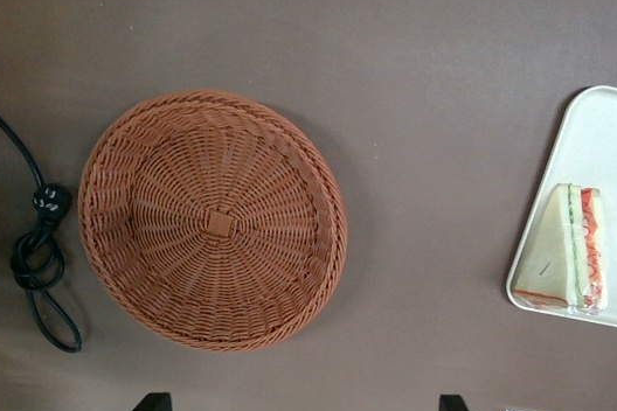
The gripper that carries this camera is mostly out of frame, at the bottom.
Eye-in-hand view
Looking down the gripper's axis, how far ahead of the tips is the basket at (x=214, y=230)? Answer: About 14.9 inches.
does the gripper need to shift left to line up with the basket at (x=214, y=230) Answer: yes
